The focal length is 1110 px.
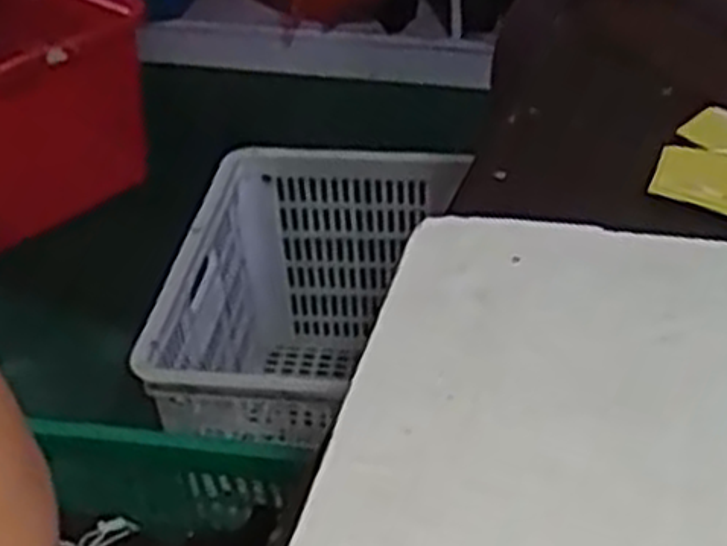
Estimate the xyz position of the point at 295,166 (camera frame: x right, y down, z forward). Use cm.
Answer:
(-8.4, -13.4, 141.8)

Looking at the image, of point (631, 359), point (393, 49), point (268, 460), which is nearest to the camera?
point (631, 359)

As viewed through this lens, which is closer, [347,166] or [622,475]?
[622,475]

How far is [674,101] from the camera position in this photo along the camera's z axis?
537mm

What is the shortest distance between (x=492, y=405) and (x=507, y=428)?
0.011 m

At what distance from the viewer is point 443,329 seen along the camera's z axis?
0.388 metres

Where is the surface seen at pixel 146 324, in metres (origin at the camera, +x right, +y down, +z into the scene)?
(-0.218, 0.053, 1.145)

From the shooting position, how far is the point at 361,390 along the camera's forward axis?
0.362 meters

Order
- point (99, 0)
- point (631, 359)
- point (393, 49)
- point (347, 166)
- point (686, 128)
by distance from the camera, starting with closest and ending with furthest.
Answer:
point (631, 359) → point (686, 128) → point (347, 166) → point (99, 0) → point (393, 49)

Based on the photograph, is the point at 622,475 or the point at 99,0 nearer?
the point at 622,475

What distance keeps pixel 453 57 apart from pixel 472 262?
178.9cm

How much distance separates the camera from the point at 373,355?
0.375 metres

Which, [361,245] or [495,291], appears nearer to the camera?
[495,291]

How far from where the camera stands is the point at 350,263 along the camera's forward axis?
58.67 inches

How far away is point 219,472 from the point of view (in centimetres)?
102.0

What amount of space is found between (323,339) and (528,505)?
4.082 feet

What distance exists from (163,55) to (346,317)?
45.33 inches

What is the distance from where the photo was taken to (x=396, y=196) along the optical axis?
1.412 metres

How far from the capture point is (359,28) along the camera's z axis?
2257 mm

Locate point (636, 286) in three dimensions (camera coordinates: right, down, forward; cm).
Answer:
(10.0, 0.5, 39.7)

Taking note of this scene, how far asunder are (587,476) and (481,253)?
0.116 m

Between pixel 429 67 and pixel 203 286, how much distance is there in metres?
1.044

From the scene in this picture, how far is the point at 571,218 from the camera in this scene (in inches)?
16.97
